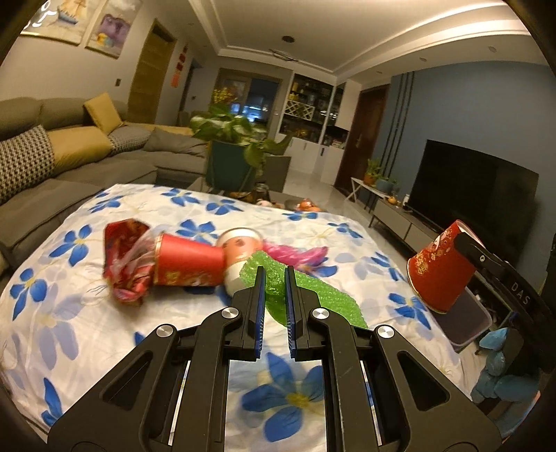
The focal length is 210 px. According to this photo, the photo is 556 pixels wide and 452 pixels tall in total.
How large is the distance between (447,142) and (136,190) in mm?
2610

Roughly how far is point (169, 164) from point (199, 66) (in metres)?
3.77

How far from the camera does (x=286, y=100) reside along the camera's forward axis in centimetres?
421.7

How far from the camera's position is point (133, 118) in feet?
6.88

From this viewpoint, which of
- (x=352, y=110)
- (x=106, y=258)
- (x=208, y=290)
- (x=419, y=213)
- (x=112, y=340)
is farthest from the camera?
(x=352, y=110)

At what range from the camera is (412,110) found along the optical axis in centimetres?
214.9

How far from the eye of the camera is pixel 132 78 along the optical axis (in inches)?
65.04

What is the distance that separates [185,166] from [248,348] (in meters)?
1.59

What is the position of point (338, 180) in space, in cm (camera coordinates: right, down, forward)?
(132.9, -90.1, 429.7)

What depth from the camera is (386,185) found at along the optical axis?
2.43 meters

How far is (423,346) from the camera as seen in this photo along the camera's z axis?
0.656ft

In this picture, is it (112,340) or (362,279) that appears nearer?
(112,340)

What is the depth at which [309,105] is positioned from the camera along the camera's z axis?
4283 mm

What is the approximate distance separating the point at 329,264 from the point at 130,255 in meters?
0.30

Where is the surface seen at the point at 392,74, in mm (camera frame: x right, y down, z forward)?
(1960, -2490, 2501)

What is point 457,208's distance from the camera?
1384 mm

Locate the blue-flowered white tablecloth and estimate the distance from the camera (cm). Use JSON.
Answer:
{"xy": [288, 399], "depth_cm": 14.1}

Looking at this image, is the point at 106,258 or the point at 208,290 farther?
the point at 208,290
